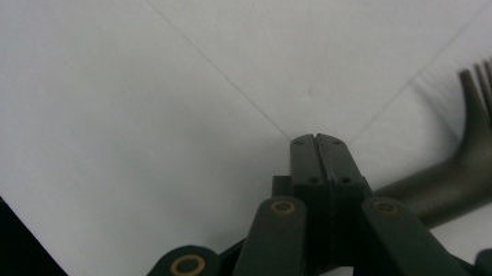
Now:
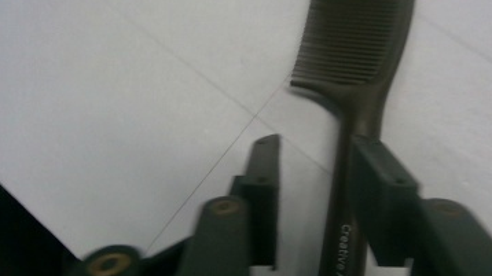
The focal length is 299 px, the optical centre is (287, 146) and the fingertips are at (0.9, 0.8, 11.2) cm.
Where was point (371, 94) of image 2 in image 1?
[490, 169]
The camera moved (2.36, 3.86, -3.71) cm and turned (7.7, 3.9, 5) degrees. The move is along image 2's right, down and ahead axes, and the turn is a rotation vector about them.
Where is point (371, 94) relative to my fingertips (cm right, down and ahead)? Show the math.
In image 1: (490, 169)
Lens distortion: small
With the camera's turn undone = (490, 169) rotated by (-7.7, -3.9, -5) degrees = (467, 192)
Parallax in y = 192 − 94 = 98 px
Pixels from centre = 192 − 146 = 46 px
Depth = (focal length × move down − pixels from centre × move ahead) ÷ parallax = (299 × 3.86 − 46 × (-3.71)) ÷ 98 = (1154.14 − (-170.66)) ÷ 98 = 1324.8 ÷ 98 = 13.5 cm
Right of the camera = (x − centre x) × depth ÷ focal length = (371 − 287) × 13.5 ÷ 299 = 3.8 cm
Down from the camera = (y − centre y) × depth ÷ focal length = (94 − 146) × 13.5 ÷ 299 = -2.3 cm
Offset = (right, down, depth) − fingertips = (3.8, -2.3, 13.5) − (0.9, 0.8, 11.2) = (2.9, -3.1, 2.3) cm
Between the fingers? no
